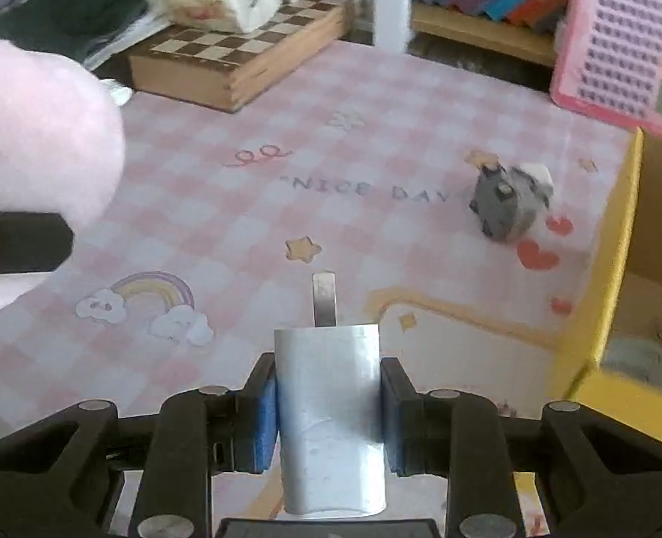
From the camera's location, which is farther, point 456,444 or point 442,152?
point 442,152

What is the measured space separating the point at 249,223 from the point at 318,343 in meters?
0.313

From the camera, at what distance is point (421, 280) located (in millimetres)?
388

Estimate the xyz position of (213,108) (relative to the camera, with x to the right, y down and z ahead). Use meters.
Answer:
(-0.125, -0.169, 0.554)

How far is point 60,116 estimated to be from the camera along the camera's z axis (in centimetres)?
14.1

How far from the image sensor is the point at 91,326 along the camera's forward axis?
35.0 centimetres

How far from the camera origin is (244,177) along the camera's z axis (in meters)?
0.469

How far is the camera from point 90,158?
0.151 meters

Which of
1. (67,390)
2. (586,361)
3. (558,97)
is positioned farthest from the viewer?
(558,97)

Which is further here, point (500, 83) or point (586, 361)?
point (500, 83)

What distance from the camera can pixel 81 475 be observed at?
6.8 centimetres

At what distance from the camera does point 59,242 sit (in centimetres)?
15.3

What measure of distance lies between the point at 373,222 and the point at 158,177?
0.645 feet

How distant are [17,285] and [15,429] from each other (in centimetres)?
19.2

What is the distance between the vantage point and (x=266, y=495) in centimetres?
27.5

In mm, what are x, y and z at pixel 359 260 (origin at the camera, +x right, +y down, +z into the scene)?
(21, -6, 402)

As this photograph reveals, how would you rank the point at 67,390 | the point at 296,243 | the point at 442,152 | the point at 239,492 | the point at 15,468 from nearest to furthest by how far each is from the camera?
the point at 15,468
the point at 239,492
the point at 67,390
the point at 296,243
the point at 442,152

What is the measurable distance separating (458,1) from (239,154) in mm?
400

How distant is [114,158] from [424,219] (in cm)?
31.0

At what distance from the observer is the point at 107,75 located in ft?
1.887

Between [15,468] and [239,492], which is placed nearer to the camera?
[15,468]

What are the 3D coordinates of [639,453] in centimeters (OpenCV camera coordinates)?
(4.8, 2.9, 7.2)

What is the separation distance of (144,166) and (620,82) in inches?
20.55
